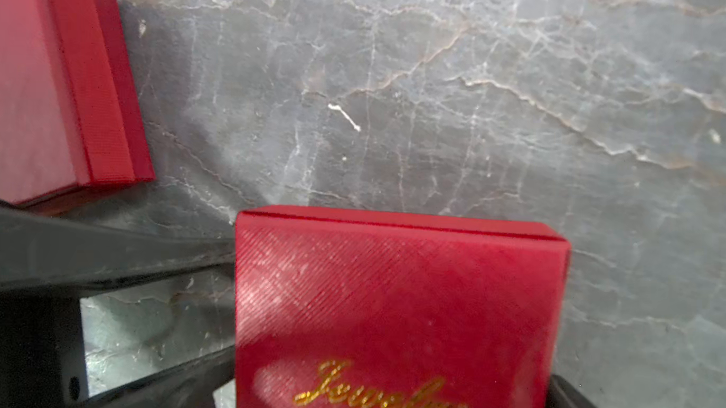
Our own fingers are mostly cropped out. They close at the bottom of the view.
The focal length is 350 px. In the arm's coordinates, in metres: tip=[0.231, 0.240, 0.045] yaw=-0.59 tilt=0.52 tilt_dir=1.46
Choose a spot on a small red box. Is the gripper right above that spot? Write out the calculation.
Small red box: pixel (9, 55)
Going straight down, the gripper lands at: (372, 395)
Offset right in the picture ≈ -0.134 m
Offset up in the picture ≈ 0.097 m
Picture right, in the arm's axes = (cos(yaw), sin(yaw)) = (cos(-0.59), sin(-0.59)) = (0.831, -0.556)
Picture up, in the arm's axes = (-sin(yaw), cos(yaw)) = (0.556, 0.831)
Move = offset right × picture right + offset up × picture up = -0.134 × (0.831, -0.556) + 0.097 × (0.556, 0.831) = (-0.057, 0.155) m
Goal = tip + move = (0.231, 0.240) + (-0.057, 0.155) = (0.174, 0.395) m
Distance to move = √((-0.057)² + 0.155²) = 0.165 m
Lined up (within 0.02 m)? 0.165 ≥ 0.02, so no
